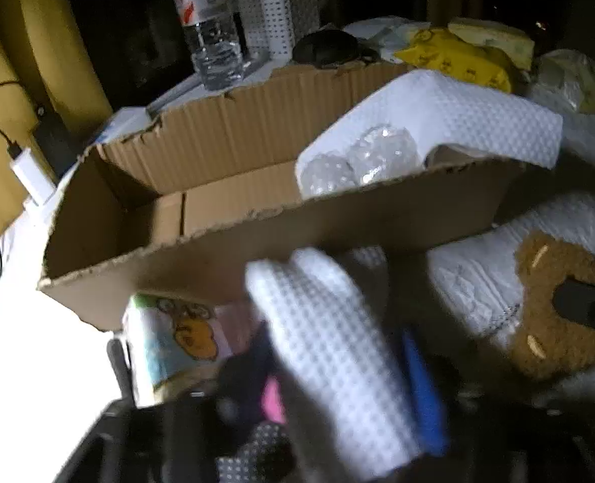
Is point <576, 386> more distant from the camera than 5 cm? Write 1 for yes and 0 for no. 1
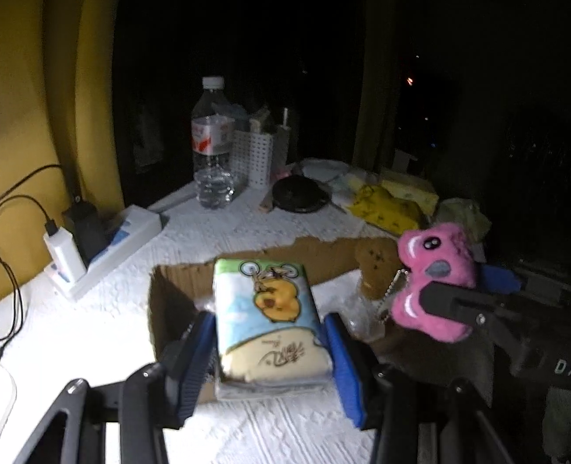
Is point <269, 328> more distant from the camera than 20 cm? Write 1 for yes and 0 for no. 0
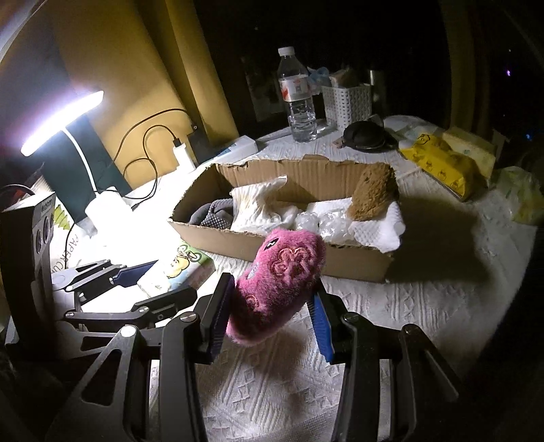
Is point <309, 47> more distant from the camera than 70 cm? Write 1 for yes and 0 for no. 0
